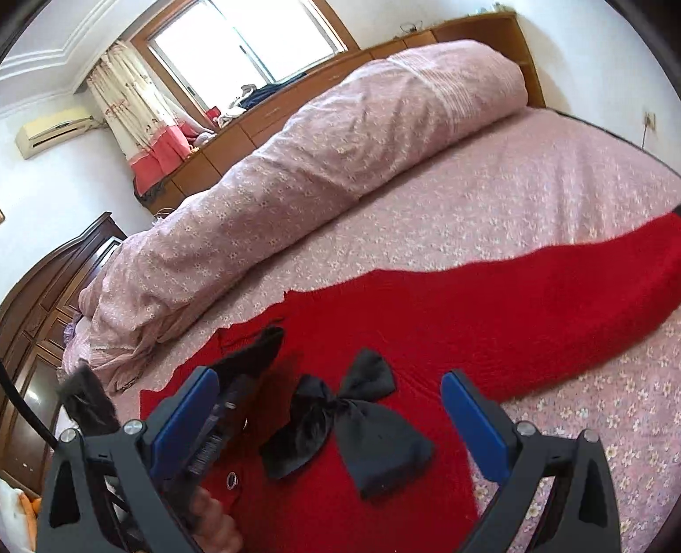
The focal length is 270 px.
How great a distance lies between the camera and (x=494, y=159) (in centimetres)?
34.8

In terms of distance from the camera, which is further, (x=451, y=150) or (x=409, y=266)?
(x=451, y=150)

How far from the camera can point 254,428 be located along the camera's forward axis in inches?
9.42

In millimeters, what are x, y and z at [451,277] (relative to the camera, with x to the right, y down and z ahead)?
(109, 0, 250)

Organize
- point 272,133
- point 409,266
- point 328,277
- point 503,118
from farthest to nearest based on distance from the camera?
1. point 272,133
2. point 503,118
3. point 328,277
4. point 409,266

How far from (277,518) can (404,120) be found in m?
0.55

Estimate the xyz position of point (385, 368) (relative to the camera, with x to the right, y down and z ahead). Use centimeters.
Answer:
(3.8, 7.7, 21.5)

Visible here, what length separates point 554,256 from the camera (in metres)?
0.19

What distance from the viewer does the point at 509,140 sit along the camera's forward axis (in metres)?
0.36

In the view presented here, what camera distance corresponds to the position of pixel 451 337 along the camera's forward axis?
0.21 m

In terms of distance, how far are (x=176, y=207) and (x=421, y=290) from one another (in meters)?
2.45

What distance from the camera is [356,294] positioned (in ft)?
0.98

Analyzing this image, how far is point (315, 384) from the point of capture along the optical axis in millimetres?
243

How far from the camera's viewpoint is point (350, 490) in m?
0.15

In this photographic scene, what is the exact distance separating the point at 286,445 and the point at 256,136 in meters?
2.12

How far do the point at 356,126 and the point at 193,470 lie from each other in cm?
47.8

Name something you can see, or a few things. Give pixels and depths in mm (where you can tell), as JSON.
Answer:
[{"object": "black bow", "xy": [344, 409], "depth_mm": 206}, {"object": "rolled pink floral duvet", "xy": [339, 146], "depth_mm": 397}, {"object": "wooden headboard shelf", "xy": [427, 40]}, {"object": "dark wardrobe", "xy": [40, 308]}]

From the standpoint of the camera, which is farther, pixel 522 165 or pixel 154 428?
pixel 522 165
